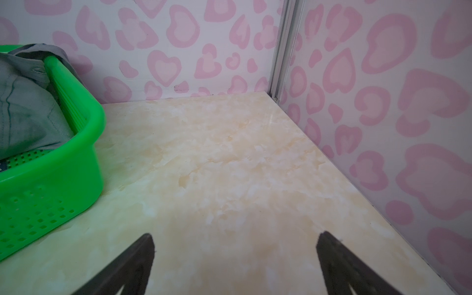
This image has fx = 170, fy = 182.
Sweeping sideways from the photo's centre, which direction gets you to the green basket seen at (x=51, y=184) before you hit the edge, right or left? left
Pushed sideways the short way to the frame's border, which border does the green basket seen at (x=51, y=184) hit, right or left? left
